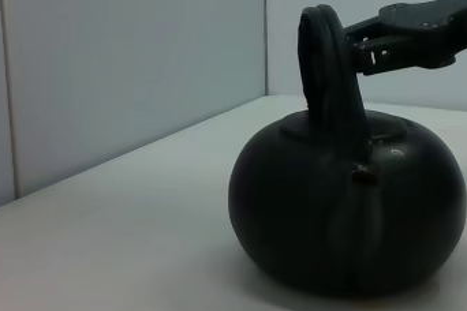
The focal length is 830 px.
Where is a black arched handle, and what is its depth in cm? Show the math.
Pixel: (328, 77)
Endpoints: (311, 7), (345, 153)
Apparent size = √((345 − 311)² + (153 − 7)²) = 150 px
Physical size ≈ 8.2 cm
Depth = focal length × physical size ÷ apparent size = 830 × 8.2 ÷ 150 = 45.4 cm
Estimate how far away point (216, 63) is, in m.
0.865
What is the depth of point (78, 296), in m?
0.469
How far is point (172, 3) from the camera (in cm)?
78.6
